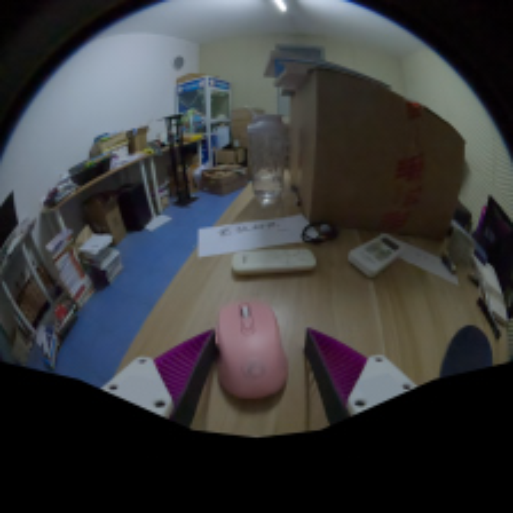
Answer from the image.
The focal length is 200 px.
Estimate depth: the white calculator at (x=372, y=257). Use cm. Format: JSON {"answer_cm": 28.2}
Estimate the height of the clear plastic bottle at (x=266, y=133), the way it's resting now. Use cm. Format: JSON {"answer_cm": 20.6}
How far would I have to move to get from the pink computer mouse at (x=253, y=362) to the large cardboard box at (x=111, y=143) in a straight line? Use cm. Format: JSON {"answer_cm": 239.3}
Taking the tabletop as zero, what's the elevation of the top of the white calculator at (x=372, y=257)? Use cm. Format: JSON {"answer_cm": 1.8}
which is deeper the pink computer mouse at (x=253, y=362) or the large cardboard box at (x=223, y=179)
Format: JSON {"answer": "large cardboard box"}
